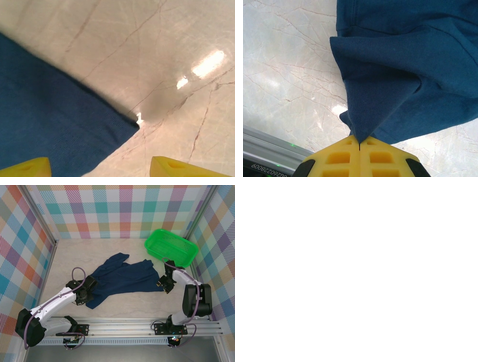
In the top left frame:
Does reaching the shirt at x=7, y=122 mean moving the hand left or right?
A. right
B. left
B
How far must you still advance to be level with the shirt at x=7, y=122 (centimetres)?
3.2cm
